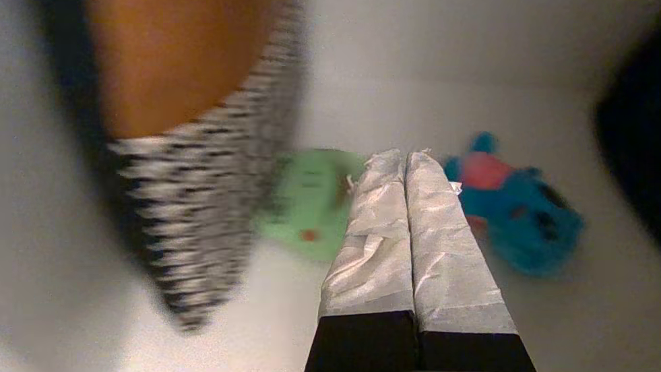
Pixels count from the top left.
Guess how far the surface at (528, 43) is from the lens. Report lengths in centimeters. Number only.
63.5
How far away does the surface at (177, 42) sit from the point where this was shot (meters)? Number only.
0.248
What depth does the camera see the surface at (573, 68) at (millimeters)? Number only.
667
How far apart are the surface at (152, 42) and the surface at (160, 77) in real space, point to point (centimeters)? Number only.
2.0
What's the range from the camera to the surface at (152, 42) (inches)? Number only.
9.5
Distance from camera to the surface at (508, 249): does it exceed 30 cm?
Yes
